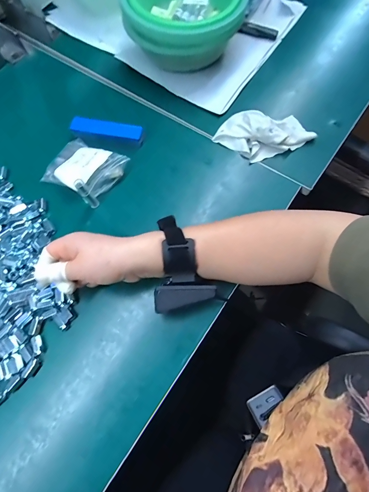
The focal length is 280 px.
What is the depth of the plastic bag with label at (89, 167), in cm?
40.4
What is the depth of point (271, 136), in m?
0.398
